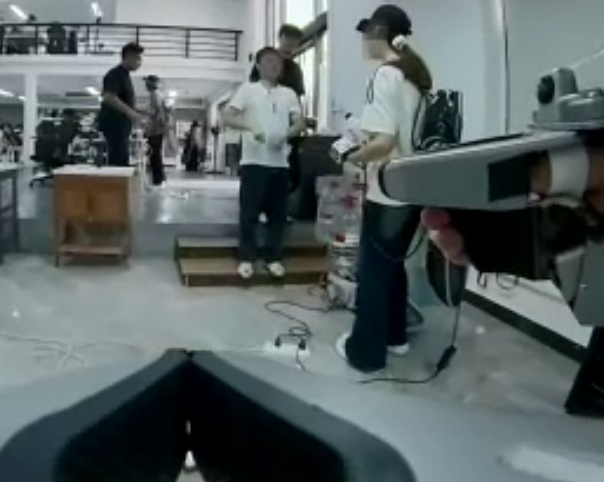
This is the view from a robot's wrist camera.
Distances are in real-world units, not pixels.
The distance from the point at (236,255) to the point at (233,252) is 0.027 m.
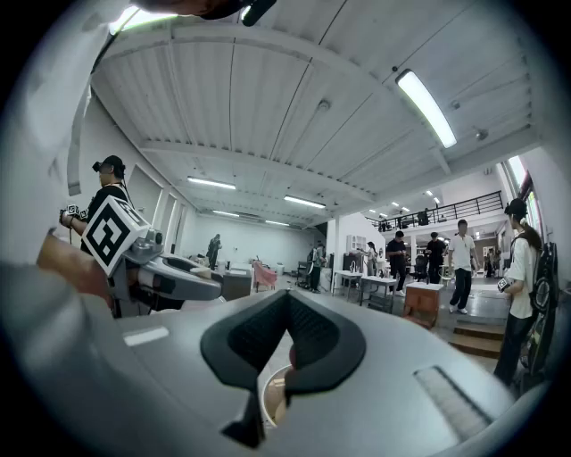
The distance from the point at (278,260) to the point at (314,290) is 2.024 m.
